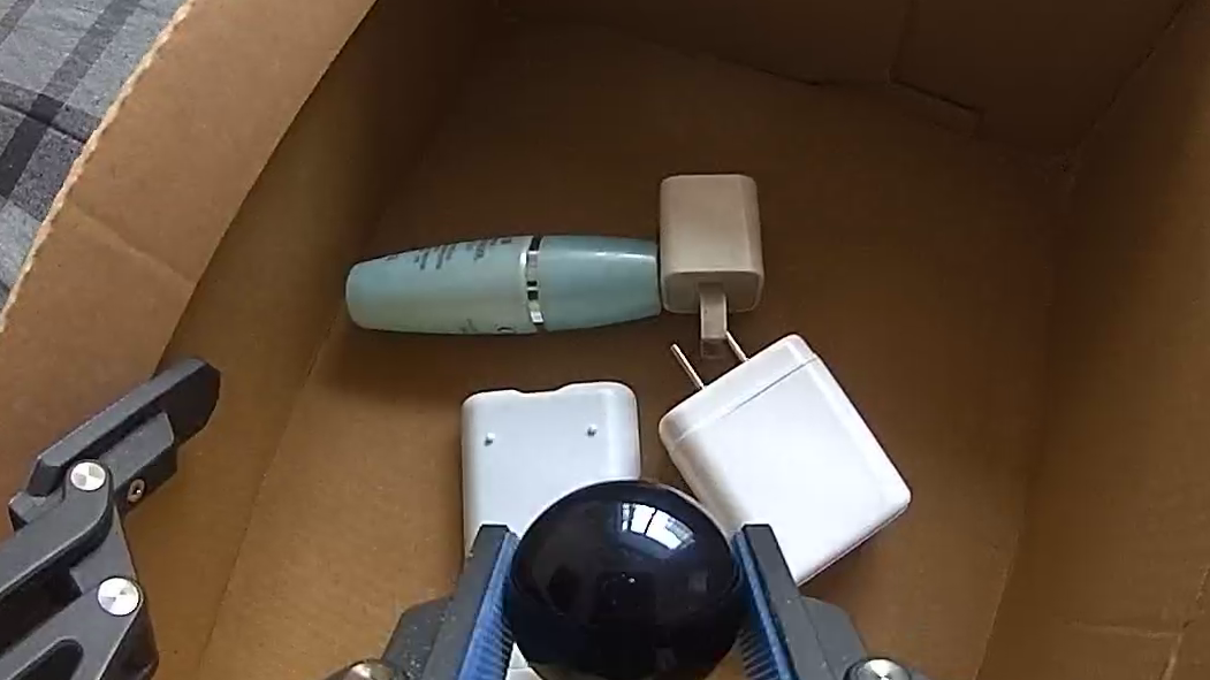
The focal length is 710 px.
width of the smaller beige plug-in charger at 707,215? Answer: 2.6 cm.
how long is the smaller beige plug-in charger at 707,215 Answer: 4.8 cm.
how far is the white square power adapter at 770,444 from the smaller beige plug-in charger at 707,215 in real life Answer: 6.1 cm.
